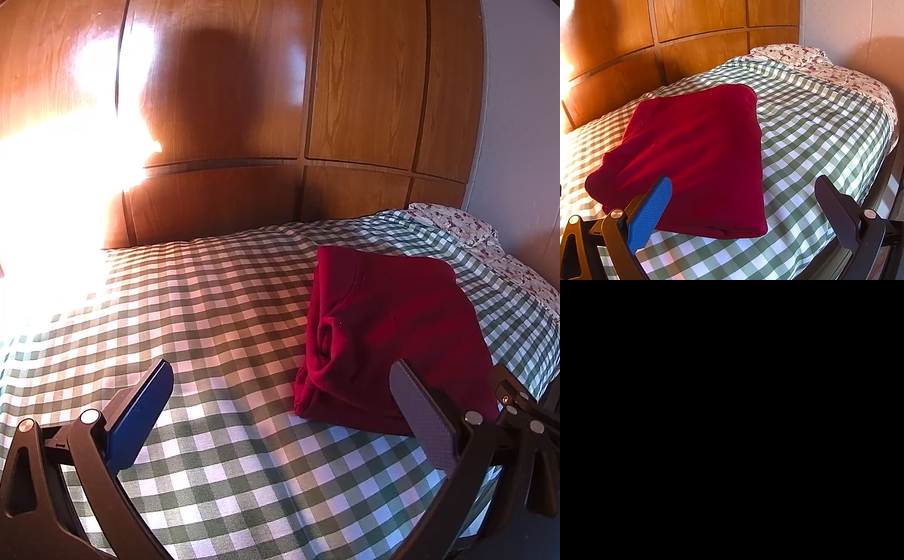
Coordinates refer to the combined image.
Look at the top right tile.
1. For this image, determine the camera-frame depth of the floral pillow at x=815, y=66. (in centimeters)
56.4 cm
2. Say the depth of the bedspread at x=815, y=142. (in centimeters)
28.3 cm
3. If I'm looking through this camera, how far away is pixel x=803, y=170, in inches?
9.5 in
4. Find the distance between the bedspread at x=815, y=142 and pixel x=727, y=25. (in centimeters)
57.1 cm
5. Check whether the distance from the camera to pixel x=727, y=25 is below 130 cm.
yes
